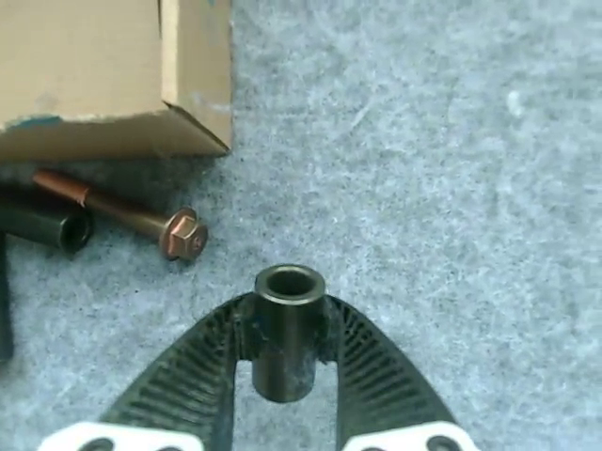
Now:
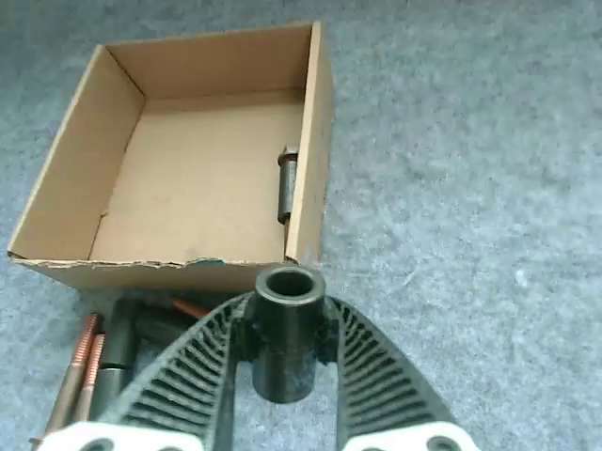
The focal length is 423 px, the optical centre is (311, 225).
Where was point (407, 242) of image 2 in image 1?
[357, 62]
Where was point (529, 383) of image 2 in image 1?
[513, 242]
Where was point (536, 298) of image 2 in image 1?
[532, 130]
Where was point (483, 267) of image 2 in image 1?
[463, 91]
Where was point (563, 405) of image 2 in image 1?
[554, 264]
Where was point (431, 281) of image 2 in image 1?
[391, 117]
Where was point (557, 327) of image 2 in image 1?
[556, 167]
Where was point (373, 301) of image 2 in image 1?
[313, 152]
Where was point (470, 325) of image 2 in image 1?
[442, 174]
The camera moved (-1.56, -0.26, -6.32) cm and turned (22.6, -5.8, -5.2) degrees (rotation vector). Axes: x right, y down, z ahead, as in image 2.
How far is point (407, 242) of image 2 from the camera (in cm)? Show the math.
Match in image 1: (357, 62)
Lens distortion: small
Corrected for the turn = (357, 62) rotated by (-22.6, 5.8, 5.2) degrees = (404, 241)
Disparity in x = 404 - 407 = -3 px, too small to triangulate
Depth by eye ~ 23.1 cm
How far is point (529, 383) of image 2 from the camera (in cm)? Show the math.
Match in image 1: (513, 242)
Lens distortion: small
Corrected for the turn = (513, 242) rotated by (-22.6, 5.8, 5.2) degrees = (585, 453)
Disparity in y = 453 - 383 = 70 px
Pixels from centre = 453 - 225 = 228 px
Depth = (focal length * move down - pixels from centre * move ahead) / disparity = (423 * (-0.26) - 228 * (-6.32)) / 70 = (-109.98 - (-1440.96)) / 70 = 1330.98 / 70 = 19.0 cm
